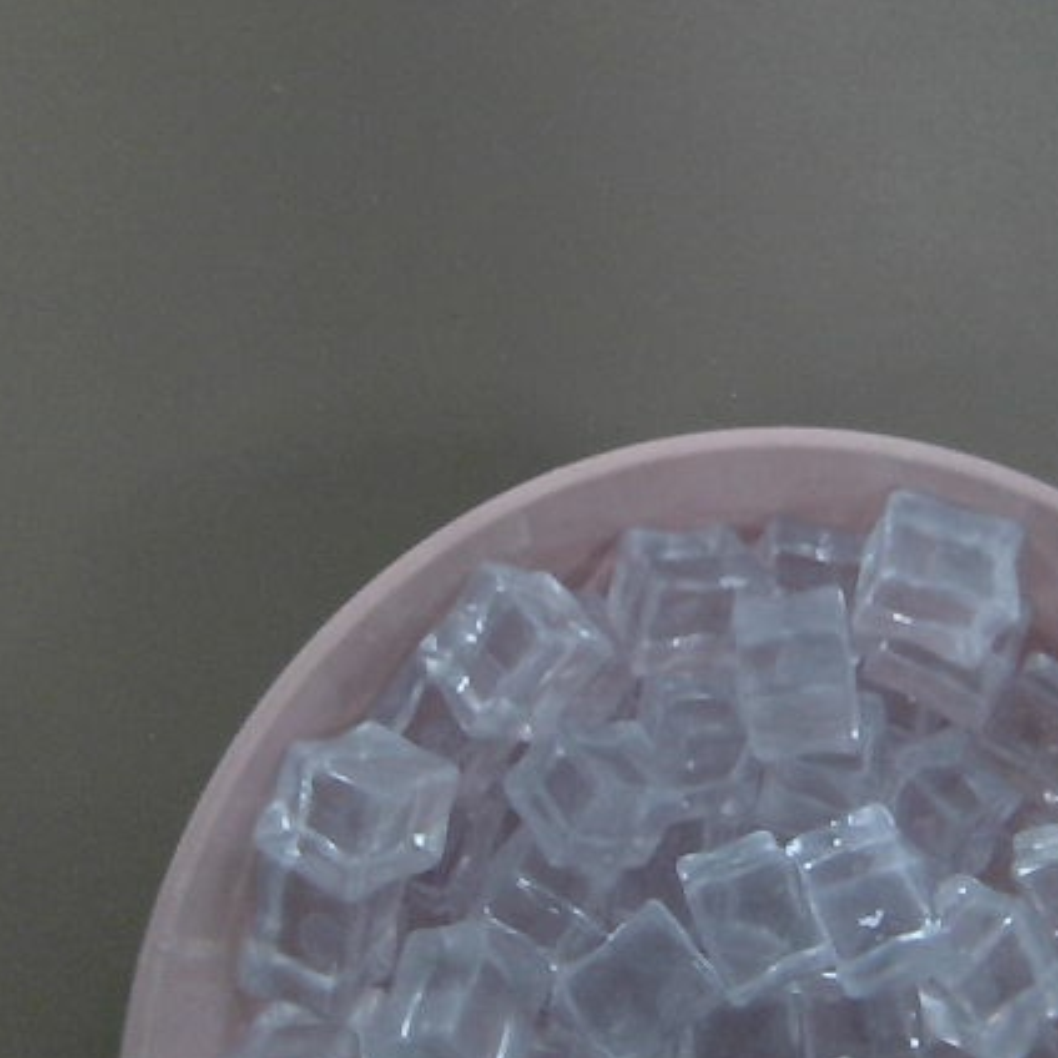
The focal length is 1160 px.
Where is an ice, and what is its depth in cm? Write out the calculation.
Position in the image: (757, 929)
Edges: (722, 846), (782, 983)
Span in pixels = √((782 − 722)² + (983 − 846)²) = 150 px
Physical span ≈ 2.6 cm
Depth = focal length × physical span / span in pixels = 1160 × 2.6 / 150 = 20.1 cm
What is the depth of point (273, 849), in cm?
18.8
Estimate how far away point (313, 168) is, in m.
0.309
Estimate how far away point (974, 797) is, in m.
0.217
